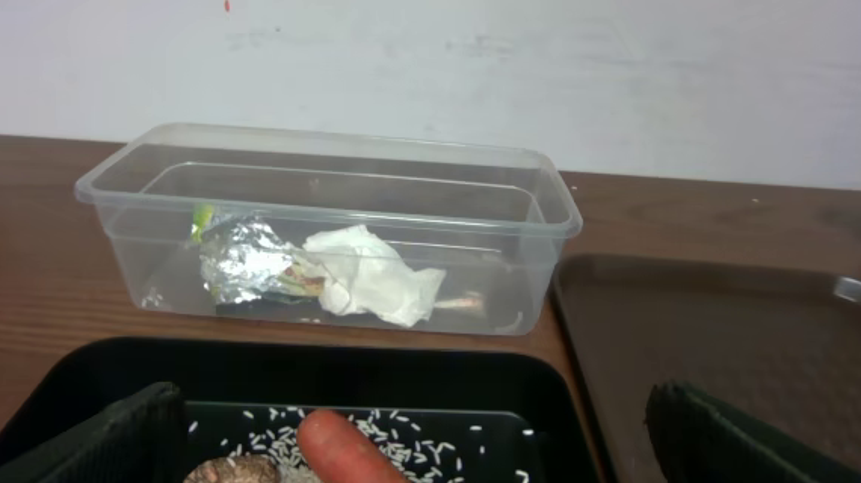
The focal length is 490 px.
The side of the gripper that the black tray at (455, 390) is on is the right.
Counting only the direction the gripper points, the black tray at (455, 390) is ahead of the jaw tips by 147 millimeters.
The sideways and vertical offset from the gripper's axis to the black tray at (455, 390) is 21 millimeters to the right and 137 millimeters down.
